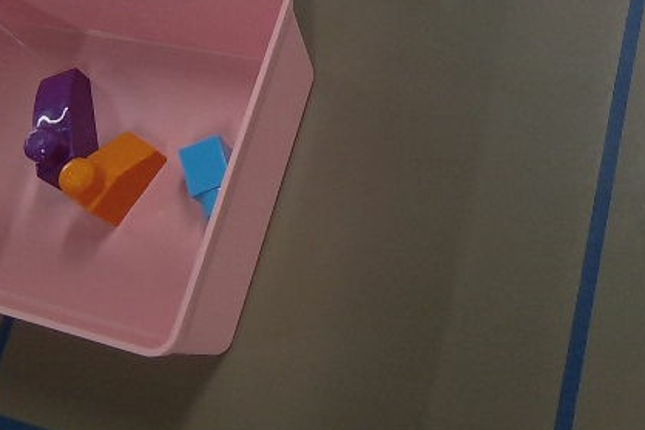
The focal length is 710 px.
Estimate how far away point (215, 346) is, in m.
0.45
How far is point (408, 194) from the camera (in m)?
0.49
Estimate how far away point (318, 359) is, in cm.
46.8
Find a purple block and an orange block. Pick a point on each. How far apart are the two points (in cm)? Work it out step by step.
Purple block: at (64, 134), depth ≈ 51.7 cm
Orange block: at (107, 181), depth ≈ 49.6 cm
Offset across the image ≈ 5.1 cm
Depth offset = 51.7 − 49.6 = 2.1 cm
Distance = √(offset across the image² + depth offset²) = √(5.1² + 2.1²) = 5.5 cm
